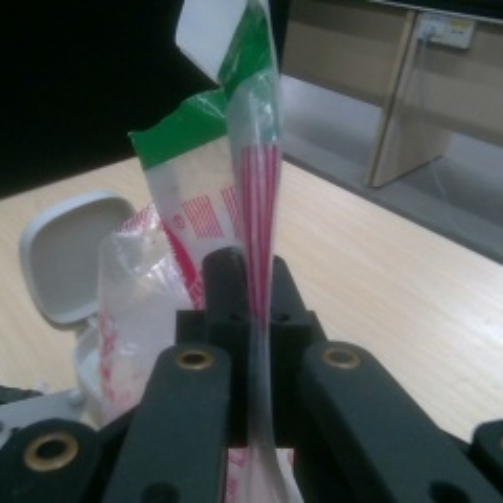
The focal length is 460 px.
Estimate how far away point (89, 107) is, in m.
1.021
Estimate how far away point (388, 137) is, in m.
1.706
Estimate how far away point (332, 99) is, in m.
2.614
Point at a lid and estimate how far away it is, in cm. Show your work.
Location: (61, 235)
Endpoints: (43, 313), (89, 193)
Size in pixels = sqrt((89 - 43)**2 + (313 - 193)**2) = 129 px
Physical size ~ 7.4 cm
Distance = focal length * physical size / size in pixels = 460 * 7.4 / 129 = 26.4 cm
